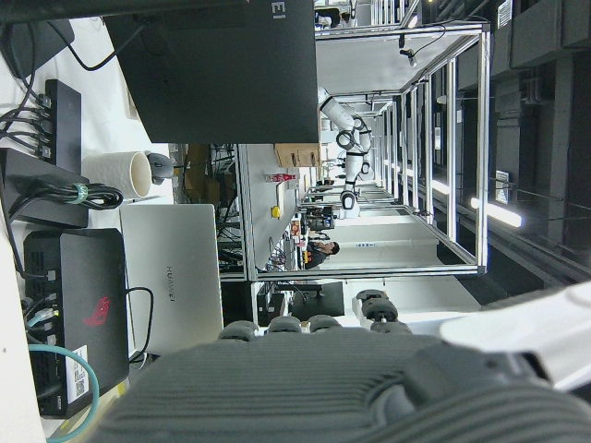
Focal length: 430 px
[INFO] the spot at pixel (500, 356) camera depth (millimetres): 82
[INFO] the spot at pixel (365, 426) camera depth (millimetres): 75
[INFO] the spot at pixel (552, 419) camera depth (millimetres): 64
[INFO] the spot at pixel (112, 256) camera depth (millimetres): 740
[INFO] the spot at pixel (157, 326) camera depth (millimetres): 895
